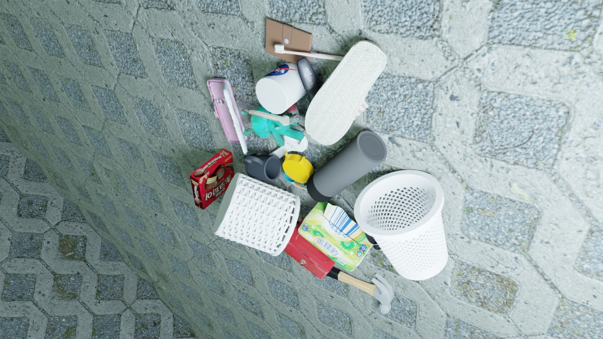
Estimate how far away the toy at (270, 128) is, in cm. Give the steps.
Edge pixels: (250, 119), (304, 136)
Physical size across the view: about 14.6 cm
Size in the image = sqrt((304 - 250)^2 + (136 - 119)^2) = 57 px
Focal length: about 430 px
Depth = focal length * physical size / size in the image = 430 * 14.6 / 57 = 110.1 cm
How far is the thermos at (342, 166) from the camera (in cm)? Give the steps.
Edge pixels: (312, 198), (381, 137)
Physical size across the view: about 22.4 cm
Size in the image = sqrt((381 - 312)^2 + (198 - 137)^2) = 92 px
Depth = focal length * physical size / size in the image = 430 * 22.4 / 92 = 104.7 cm
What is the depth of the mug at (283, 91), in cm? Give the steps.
Edge pixels: (259, 102), (299, 74)
Physical size across the view: about 11.5 cm
Size in the image = sqrt((299 - 259)^2 + (102 - 74)^2) = 49 px
Depth = focal length * physical size / size in the image = 430 * 11.5 / 49 = 100.9 cm
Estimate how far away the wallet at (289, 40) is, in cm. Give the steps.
Edge pixels: (265, 34), (311, 51)
Physical size across the view: about 11.0 cm
Size in the image = sqrt((311 - 265)^2 + (51 - 34)^2) = 49 px
Depth = focal length * physical size / size in the image = 430 * 11.0 / 49 = 96.5 cm
